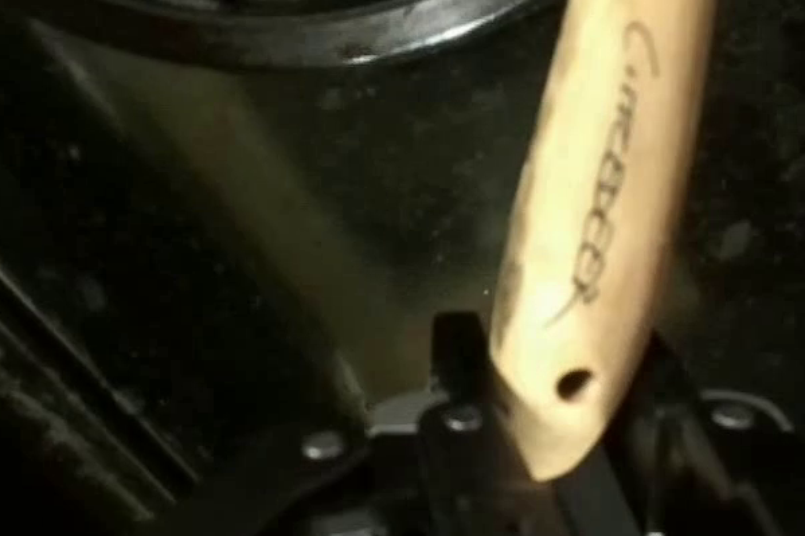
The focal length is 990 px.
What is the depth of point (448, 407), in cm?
13.1
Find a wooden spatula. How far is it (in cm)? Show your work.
Position in the image: (618, 139)
Edge pixels: (537, 119), (692, 153)
Size in the image = √((692 − 537)² + (153 − 119)²) = 159 px
Physical size ≈ 2.2 cm
Depth = focal length × physical size / size in the image = 990 × 2.2 / 159 = 13.7 cm
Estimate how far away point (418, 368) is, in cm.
28.2
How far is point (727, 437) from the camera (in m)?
0.125
